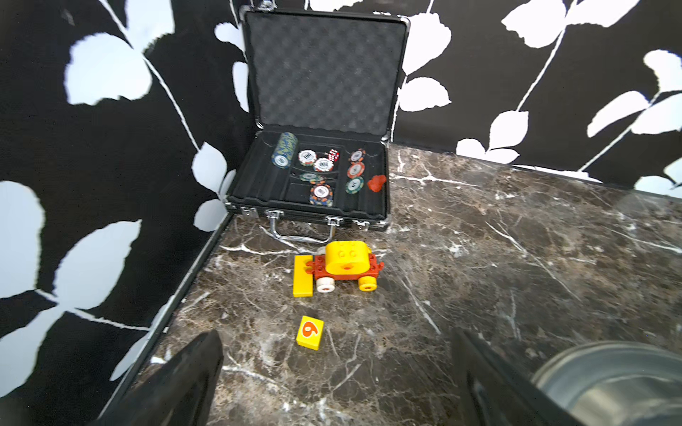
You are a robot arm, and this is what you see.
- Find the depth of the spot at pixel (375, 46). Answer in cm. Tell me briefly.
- 43.2 cm.
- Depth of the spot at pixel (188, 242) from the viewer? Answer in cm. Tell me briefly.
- That's 40.6 cm.
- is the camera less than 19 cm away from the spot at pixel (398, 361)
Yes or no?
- No
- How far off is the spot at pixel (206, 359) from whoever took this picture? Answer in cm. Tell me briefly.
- 8.3 cm, roughly.
